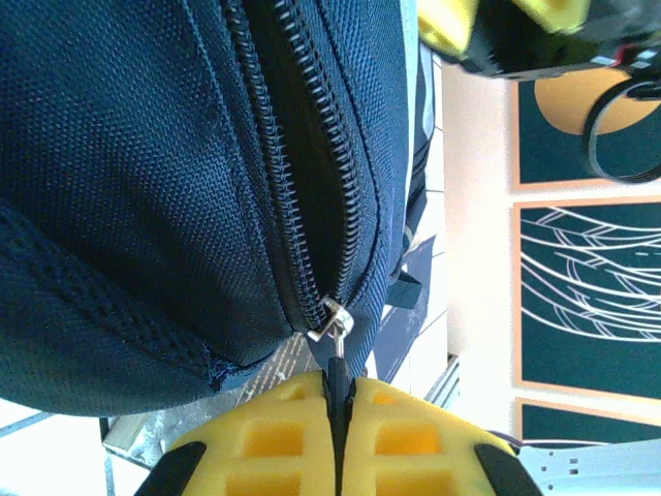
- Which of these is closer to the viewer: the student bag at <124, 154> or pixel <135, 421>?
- From the camera's viewpoint, the closer of the student bag at <124, 154> and pixel <135, 421> is the student bag at <124, 154>.
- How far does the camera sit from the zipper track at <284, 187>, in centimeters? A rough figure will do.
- In this image, the depth of the zipper track at <284, 187> is roughly 8 centimeters.
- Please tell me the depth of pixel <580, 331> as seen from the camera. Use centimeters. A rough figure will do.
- Seen from the camera, pixel <580, 331> lies at a depth of 68 centimeters.
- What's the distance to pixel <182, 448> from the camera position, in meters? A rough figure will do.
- The estimated depth of pixel <182, 448> from the camera is 0.06 meters.
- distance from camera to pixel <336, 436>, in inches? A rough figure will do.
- The camera is separated from pixel <336, 436> by 3 inches.
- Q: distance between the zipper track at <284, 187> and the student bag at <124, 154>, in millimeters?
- The estimated distance from the student bag at <124, 154> to the zipper track at <284, 187> is 28 millimeters.
